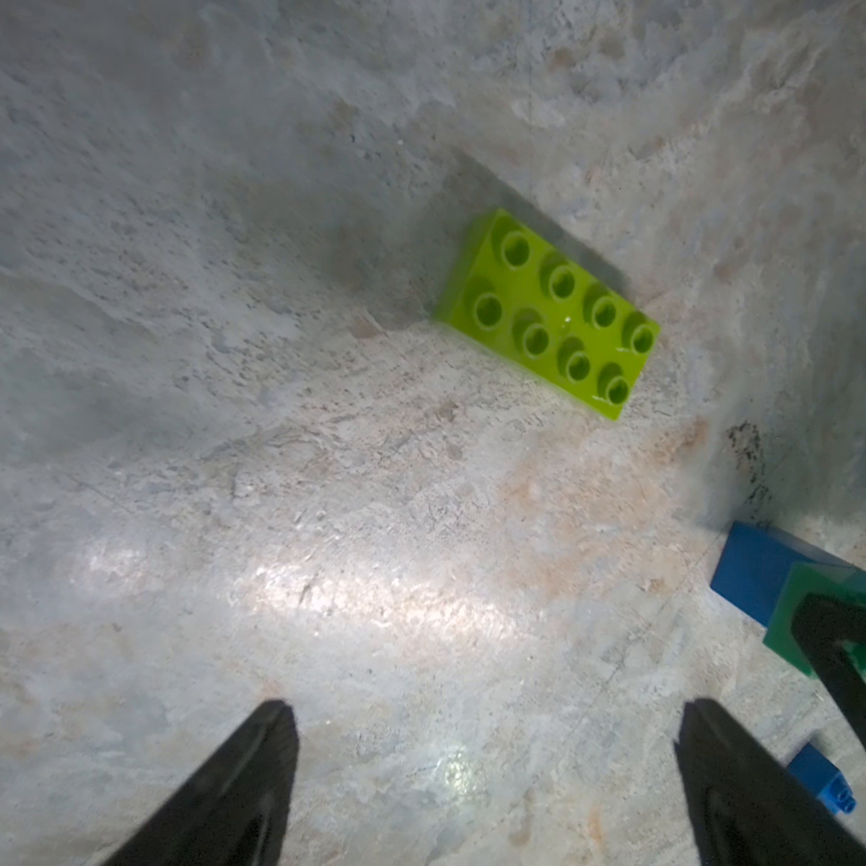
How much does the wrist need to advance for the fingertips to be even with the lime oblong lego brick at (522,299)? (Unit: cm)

7.6

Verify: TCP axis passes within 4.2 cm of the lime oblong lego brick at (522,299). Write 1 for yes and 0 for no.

0

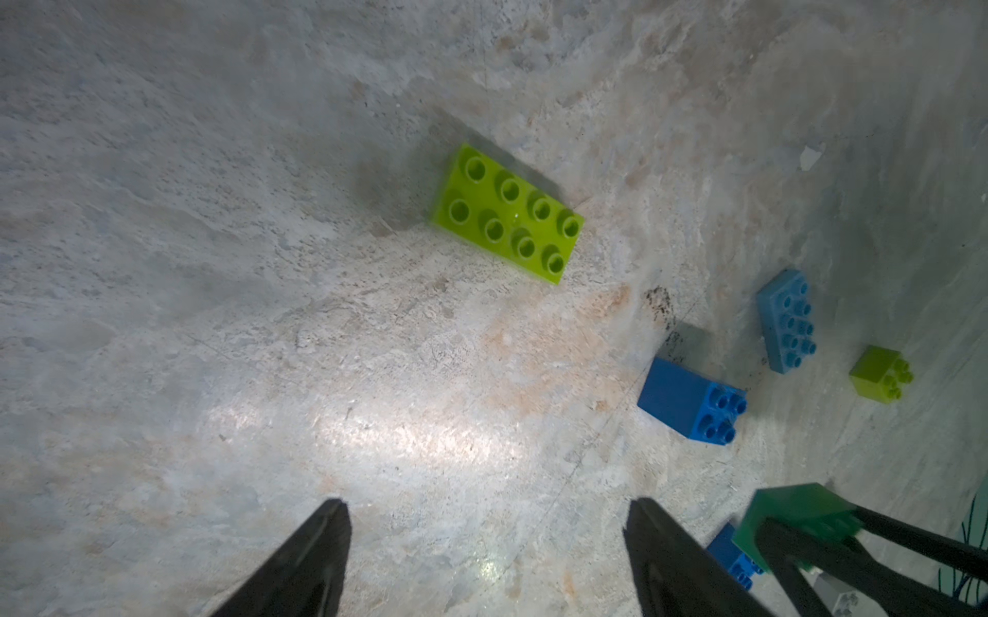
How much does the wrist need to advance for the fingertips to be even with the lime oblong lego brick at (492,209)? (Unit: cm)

8.5

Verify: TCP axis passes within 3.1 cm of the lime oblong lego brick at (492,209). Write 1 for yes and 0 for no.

0

